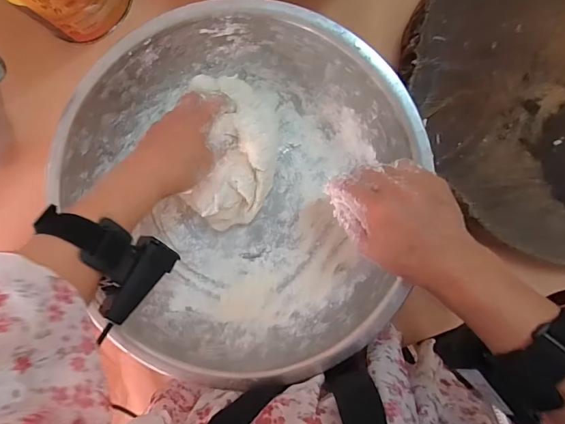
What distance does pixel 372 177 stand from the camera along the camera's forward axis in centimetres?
31.9

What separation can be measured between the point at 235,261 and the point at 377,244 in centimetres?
19.2

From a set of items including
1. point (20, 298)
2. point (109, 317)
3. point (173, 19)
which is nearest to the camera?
point (20, 298)

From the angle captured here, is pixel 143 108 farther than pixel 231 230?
No

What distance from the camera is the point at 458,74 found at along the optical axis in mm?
393

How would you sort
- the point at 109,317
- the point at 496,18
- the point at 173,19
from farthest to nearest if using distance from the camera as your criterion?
1. the point at 496,18
2. the point at 173,19
3. the point at 109,317

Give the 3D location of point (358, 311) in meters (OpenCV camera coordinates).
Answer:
(0.065, 0.089, 0.361)

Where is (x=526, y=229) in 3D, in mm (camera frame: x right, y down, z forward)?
(225, 16, 401)

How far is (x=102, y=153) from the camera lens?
38.7cm

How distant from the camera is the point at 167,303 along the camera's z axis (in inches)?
16.43

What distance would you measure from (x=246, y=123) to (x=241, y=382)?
0.245 meters

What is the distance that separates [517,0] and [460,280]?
0.282 metres

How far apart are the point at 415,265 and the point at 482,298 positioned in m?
0.045

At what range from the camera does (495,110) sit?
1.298 ft

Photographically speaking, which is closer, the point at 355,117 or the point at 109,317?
the point at 109,317

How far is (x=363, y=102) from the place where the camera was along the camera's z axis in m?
0.373

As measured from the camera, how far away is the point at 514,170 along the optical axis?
0.398 metres

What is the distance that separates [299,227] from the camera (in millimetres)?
447

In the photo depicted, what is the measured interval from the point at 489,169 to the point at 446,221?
0.433 feet

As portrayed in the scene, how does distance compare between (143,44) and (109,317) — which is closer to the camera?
(109,317)

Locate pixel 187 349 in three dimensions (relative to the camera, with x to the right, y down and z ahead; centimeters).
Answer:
(-9.6, 13.7, 37.8)

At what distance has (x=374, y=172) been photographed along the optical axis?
1.054 ft

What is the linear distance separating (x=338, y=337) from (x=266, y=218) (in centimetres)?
15.3
